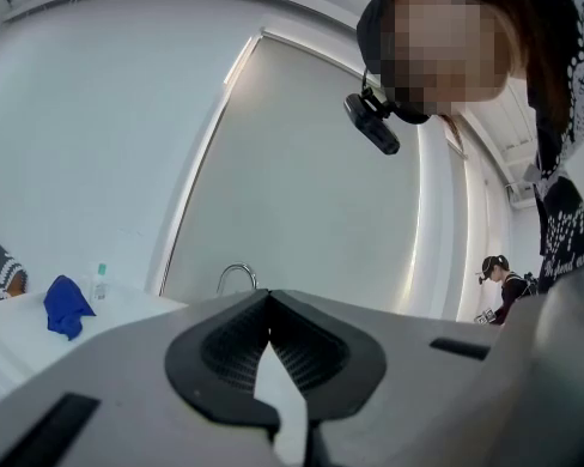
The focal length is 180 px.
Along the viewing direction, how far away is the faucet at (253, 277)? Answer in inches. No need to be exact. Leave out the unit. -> 21
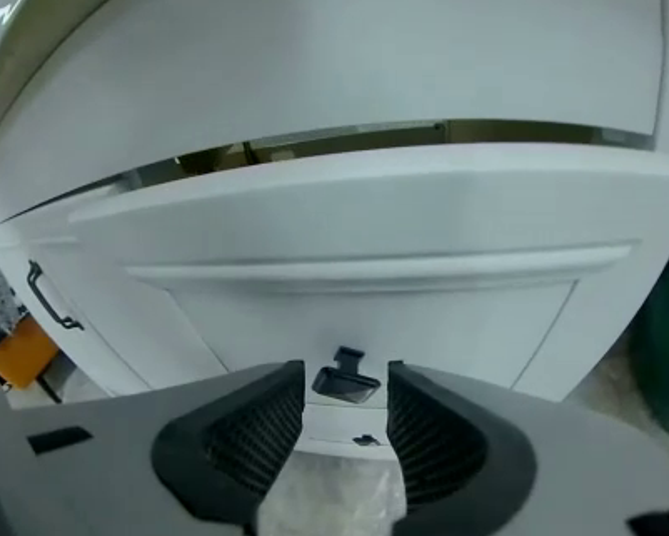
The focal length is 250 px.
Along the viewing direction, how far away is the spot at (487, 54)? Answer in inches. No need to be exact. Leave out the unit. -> 2
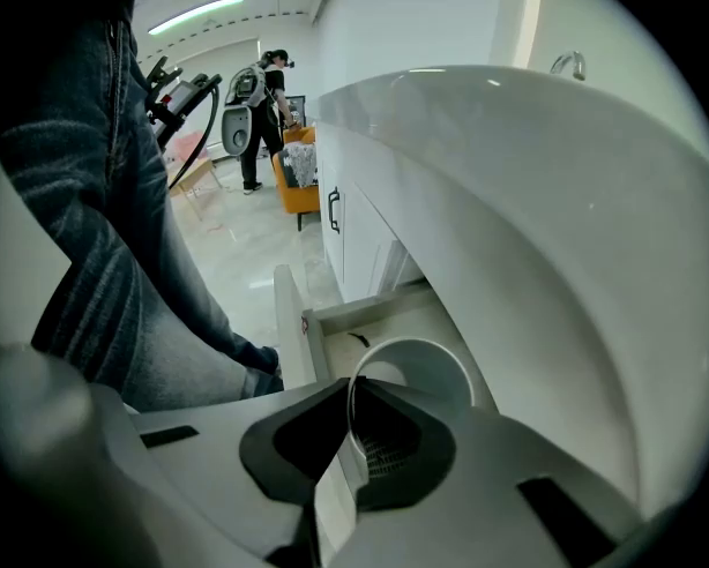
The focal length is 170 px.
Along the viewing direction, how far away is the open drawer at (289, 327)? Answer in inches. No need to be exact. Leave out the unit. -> 5
